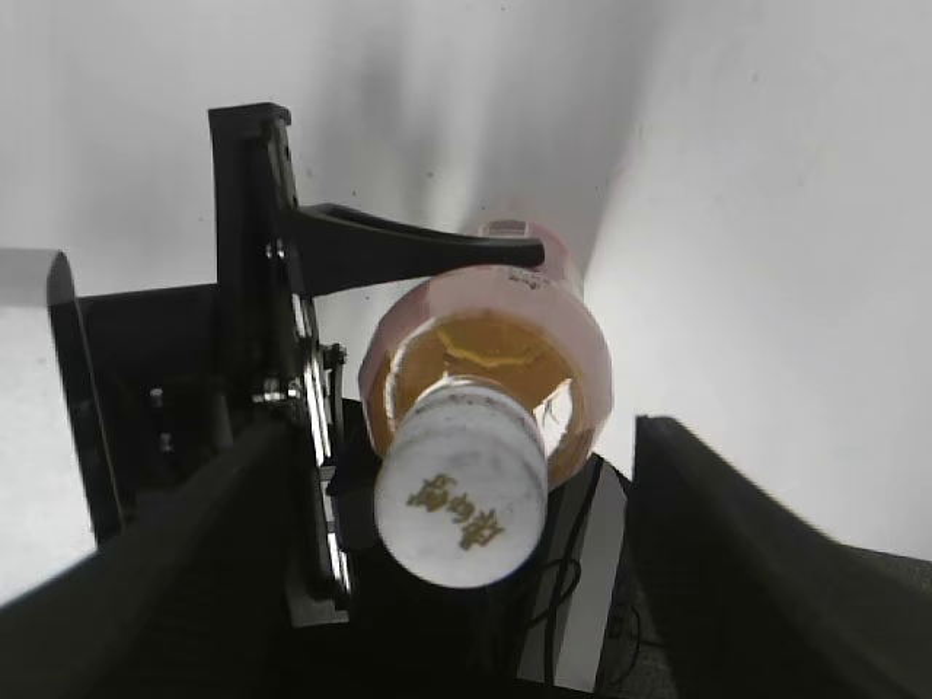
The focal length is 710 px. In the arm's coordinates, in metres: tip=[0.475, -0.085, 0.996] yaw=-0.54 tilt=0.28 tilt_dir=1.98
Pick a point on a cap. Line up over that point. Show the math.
Cap: pixel (462, 500)
Where the gripper would land: (463, 471)
Error right in the image ≈ 0.000 m
Error up in the image ≈ -0.006 m
Image right, in the arm's axes = (cos(yaw), sin(yaw)) = (cos(-0.54), sin(-0.54)) = (0.858, -0.514)
Image up, in the arm's axes = (-sin(yaw), cos(yaw)) = (0.514, 0.858)
Move = error right × image right + error up × image up = 0.000 × (0.858, -0.514) + (-0.006) × (0.514, 0.858) = (-0.003, -0.005) m
Target = tip + move = (0.475, -0.085) + (-0.003, -0.005) = (0.472, -0.090) m
Distance to move = √((-0.003)² + (-0.005)²) = 0.006 m
Lined up before the move (within 0.02 m)? 0.006 < 0.02, so yes
